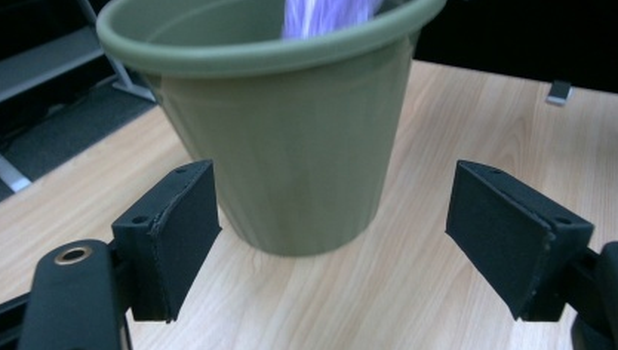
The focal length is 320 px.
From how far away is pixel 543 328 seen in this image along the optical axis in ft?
0.75

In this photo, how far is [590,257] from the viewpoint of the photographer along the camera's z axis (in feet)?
0.22

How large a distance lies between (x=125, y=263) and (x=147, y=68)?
11.3 cm

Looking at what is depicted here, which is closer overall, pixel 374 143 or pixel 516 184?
pixel 516 184

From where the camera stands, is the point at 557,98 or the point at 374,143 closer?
the point at 374,143

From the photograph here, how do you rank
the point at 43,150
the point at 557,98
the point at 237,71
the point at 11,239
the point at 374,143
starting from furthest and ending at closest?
the point at 43,150 → the point at 557,98 → the point at 11,239 → the point at 374,143 → the point at 237,71

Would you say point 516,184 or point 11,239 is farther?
point 11,239

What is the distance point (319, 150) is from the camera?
197 millimetres

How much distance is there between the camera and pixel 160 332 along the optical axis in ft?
0.82

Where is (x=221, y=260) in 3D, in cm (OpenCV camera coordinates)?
(-7.9, 7.7, 29.1)

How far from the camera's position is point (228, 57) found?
0.14 metres

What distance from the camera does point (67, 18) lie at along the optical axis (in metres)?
1.69

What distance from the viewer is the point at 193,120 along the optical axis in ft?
0.60

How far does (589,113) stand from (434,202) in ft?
0.83

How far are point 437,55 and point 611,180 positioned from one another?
1.136 feet

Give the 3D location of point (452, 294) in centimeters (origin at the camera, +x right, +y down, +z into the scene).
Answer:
(11.3, 9.4, 25.2)

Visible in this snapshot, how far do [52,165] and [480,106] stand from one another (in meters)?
1.76

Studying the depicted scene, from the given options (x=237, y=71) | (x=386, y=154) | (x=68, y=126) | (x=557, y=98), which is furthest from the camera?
(x=68, y=126)

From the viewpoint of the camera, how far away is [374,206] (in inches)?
11.57

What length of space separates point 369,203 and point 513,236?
20.4 centimetres

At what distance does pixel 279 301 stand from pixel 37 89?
2.15 m

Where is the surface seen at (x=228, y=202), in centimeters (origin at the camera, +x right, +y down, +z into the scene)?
(-6.1, 2.1, 24.6)

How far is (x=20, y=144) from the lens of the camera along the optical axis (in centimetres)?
161.7
